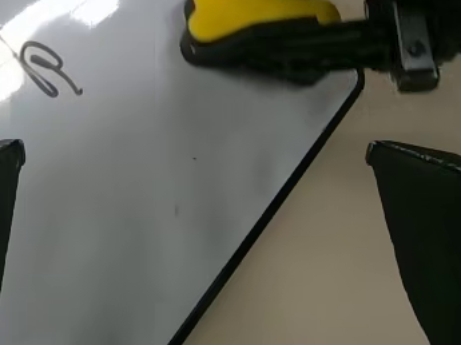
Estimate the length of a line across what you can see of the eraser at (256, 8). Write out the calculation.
Physical size ≈ 5.9 cm
Edges: (193, 8), (336, 8)
Size in pixels = 336 − 193 = 143 px
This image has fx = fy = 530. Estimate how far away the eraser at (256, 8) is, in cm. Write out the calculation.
Distance from the camera = focal length × physical size ÷ size in pixels = 530 × 5.9 ÷ 143 = 21.9 cm
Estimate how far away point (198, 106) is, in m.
0.214
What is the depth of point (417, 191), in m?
0.088
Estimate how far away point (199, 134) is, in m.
0.212
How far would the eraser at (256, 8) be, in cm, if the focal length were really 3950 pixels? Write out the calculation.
Distance from the camera = focal length × physical size ÷ size in pixels = 3950 × 5.9 ÷ 143 = 163.0 cm
